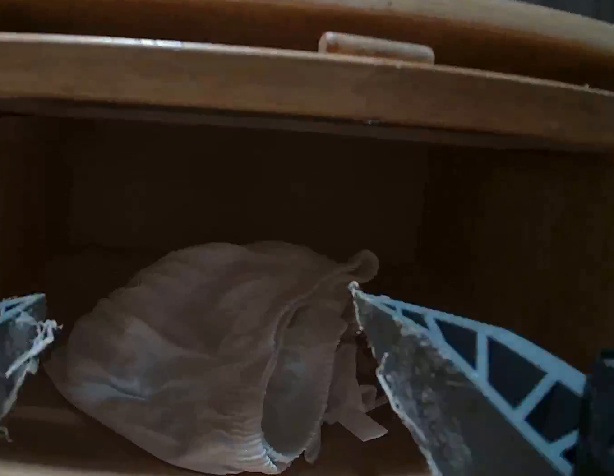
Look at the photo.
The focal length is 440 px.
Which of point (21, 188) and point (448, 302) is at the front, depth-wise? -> point (21, 188)
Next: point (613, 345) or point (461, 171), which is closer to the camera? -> point (613, 345)
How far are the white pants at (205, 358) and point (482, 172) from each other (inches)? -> 12
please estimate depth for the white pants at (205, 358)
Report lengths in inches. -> 8
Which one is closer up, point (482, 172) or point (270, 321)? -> point (270, 321)
